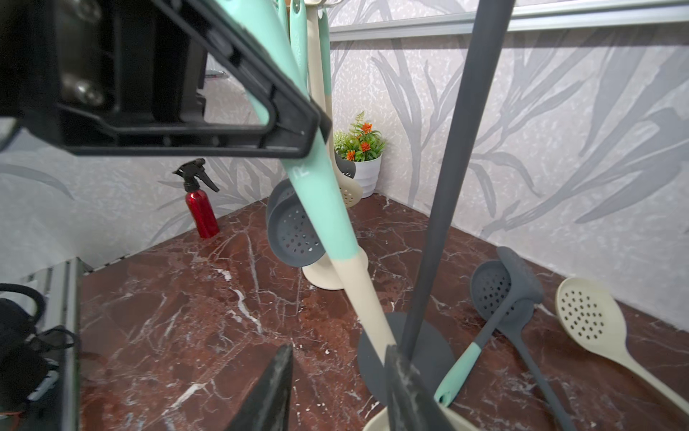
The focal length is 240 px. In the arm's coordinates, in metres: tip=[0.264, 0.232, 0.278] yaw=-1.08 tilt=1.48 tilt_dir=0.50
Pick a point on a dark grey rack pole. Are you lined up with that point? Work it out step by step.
Dark grey rack pole: at (493, 21)
Where the gripper would land if lowered straight down: below the image
Offset right in the image ~ 0.095 m
Offset up in the image ~ 0.123 m
Image right, in the arm's axes = (cos(yaw), sin(yaw)) = (cos(-1.08), sin(-1.08)) = (0.471, -0.882)
Image up, in the arm's axes = (-sin(yaw), cos(yaw)) = (0.882, 0.471)
Move = offset right * image right + offset up * image up = 0.095 * (0.471, -0.882) + 0.123 * (0.882, 0.471) = (0.153, -0.026) m
Goal = tip + move = (0.264, 0.232) + (0.153, -0.026) = (0.417, 0.206) m
Length of the move = sqrt(0.153**2 + (-0.026)**2) = 0.155 m
Lined up (within 0.02 m)? 0.155 >= 0.02, so no
